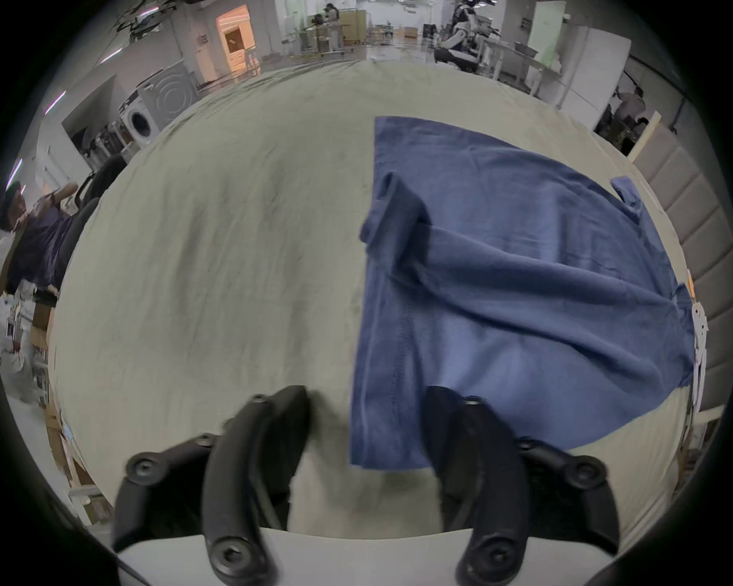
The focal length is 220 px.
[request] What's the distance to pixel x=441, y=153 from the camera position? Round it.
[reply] 18 cm
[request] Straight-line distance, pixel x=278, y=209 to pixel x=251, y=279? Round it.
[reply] 6 cm
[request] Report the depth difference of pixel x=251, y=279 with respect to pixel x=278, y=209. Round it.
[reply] -2 cm
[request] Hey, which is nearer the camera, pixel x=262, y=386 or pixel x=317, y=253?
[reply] pixel x=262, y=386
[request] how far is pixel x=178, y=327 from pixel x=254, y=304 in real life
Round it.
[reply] 7 cm
